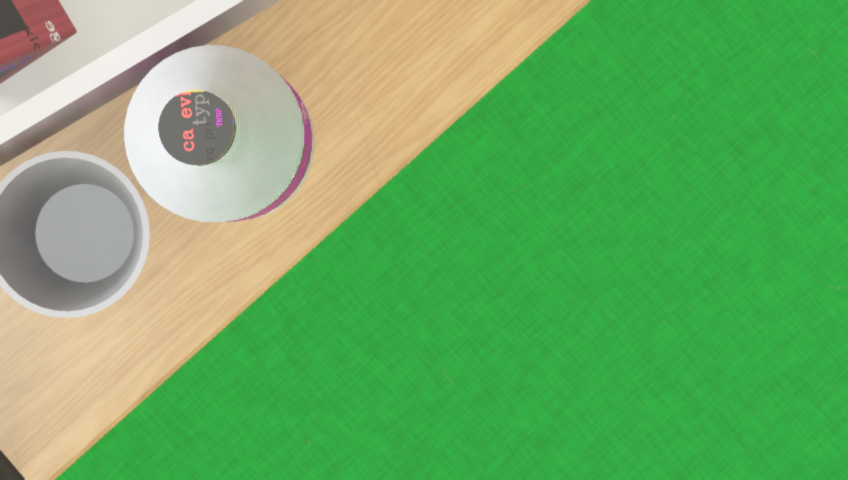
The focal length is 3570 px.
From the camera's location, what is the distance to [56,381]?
1716mm

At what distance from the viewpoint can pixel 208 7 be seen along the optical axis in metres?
1.595

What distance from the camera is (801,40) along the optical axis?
2.642 metres

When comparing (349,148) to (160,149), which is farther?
(349,148)

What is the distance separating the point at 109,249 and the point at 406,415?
3.122 ft

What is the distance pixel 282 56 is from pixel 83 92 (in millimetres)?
148

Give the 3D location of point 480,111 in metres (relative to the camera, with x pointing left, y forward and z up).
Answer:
(-0.042, 2.643, 0.095)

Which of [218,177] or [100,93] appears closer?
[218,177]

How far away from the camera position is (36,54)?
1671 millimetres

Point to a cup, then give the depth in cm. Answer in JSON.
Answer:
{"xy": [70, 234], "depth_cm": 171.2}

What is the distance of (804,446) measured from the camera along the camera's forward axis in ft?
8.678

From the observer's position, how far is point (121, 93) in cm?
170.9

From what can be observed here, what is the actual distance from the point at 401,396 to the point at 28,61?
999mm

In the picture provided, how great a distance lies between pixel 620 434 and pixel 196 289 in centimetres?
97.1

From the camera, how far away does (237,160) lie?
148.2 cm

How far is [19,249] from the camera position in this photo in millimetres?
1676

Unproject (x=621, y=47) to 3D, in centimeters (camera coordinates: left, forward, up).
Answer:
(-14.6, 264.2, 14.2)

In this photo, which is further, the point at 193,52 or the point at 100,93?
the point at 100,93
